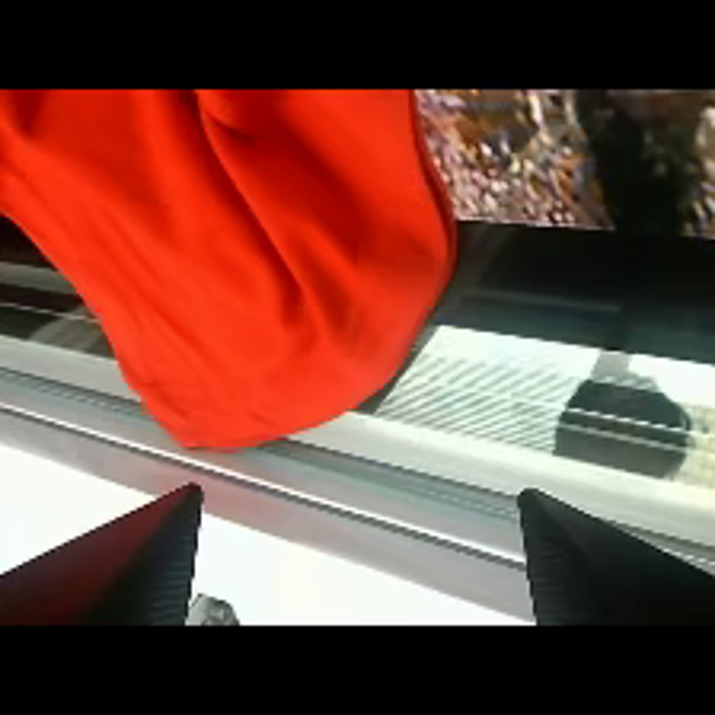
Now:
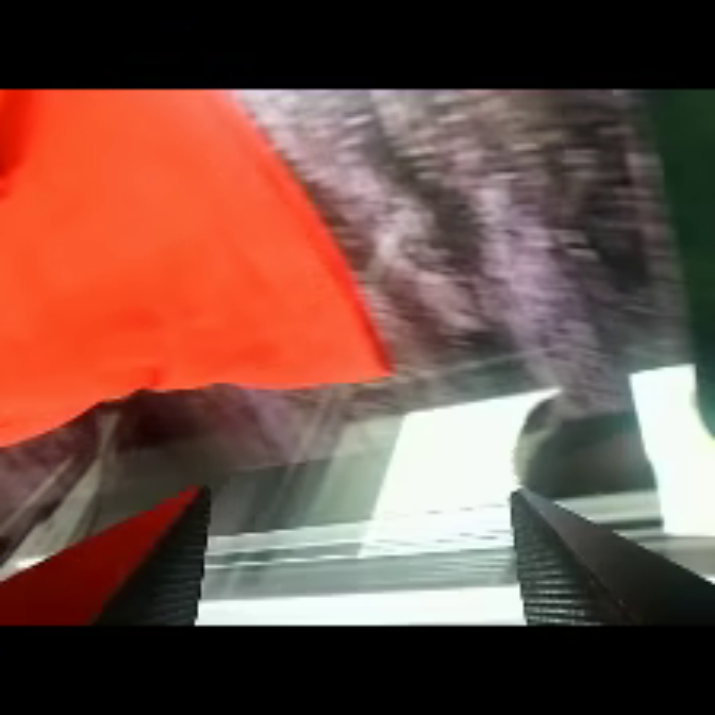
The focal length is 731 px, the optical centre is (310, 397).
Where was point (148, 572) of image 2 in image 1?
on the gripper
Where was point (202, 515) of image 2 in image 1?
on the gripper
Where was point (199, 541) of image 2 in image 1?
on the gripper
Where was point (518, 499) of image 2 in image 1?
on the gripper
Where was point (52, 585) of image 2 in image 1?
on the gripper
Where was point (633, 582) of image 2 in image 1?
on the gripper
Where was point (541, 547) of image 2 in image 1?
on the gripper
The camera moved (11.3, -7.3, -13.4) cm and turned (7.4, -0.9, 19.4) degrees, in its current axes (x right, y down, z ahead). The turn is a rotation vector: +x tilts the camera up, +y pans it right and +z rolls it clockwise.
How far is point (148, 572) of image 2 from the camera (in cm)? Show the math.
Same point in image 1: it moves with the camera, so can't triangulate
Depth by eye ≈ 12.8 cm
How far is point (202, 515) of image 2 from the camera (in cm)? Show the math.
Same point in image 1: it moves with the camera, so can't triangulate
Depth by eye ≈ 15.9 cm
